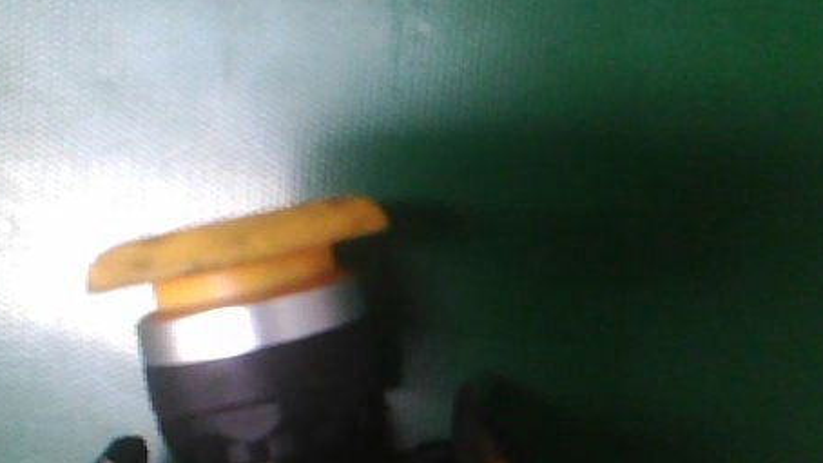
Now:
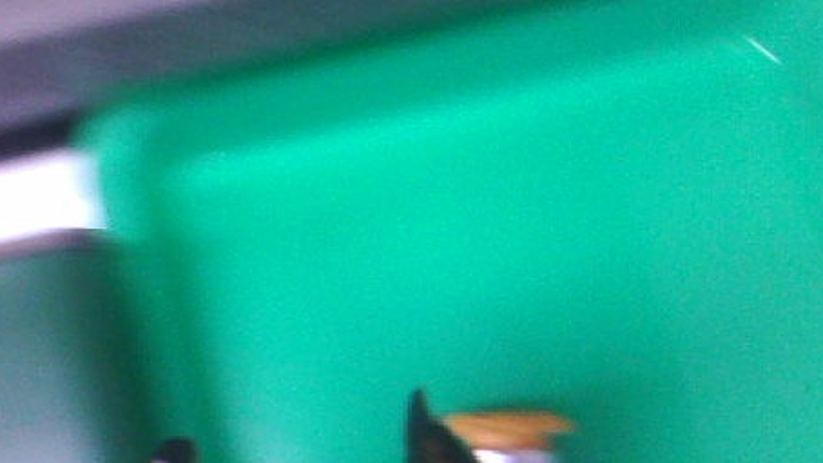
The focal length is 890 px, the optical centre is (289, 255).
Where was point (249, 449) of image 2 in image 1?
out of view
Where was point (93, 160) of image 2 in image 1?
out of view
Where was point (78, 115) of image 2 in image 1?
out of view
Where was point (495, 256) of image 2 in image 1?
out of view
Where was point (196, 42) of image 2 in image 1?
out of view
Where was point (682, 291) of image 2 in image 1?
out of view
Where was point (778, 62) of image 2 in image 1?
out of view
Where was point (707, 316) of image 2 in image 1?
out of view
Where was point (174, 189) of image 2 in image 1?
out of view
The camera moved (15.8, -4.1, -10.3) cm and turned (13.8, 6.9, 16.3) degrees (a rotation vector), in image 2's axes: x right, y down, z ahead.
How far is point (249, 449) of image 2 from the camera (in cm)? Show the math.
Match in image 1: out of view, so can't triangulate
Depth by eye ≈ 29.5 cm
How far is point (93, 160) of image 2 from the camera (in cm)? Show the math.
Match in image 1: out of view, so can't triangulate
Depth by eye ≈ 27.9 cm
